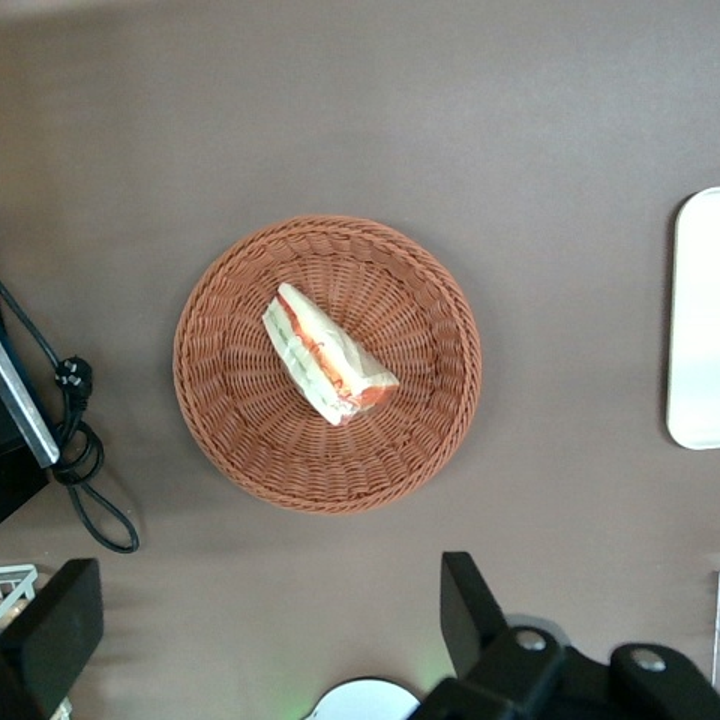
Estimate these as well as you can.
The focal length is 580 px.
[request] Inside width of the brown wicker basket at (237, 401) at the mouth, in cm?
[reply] 27.3 centimeters
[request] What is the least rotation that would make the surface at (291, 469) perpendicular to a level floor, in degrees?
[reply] 44°
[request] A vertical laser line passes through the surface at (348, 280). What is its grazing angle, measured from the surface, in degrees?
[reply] 88°
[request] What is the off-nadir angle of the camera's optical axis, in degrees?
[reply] 14°
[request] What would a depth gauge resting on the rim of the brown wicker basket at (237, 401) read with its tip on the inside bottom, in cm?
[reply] 4.1 centimeters
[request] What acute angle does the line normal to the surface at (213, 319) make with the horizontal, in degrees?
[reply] 36°
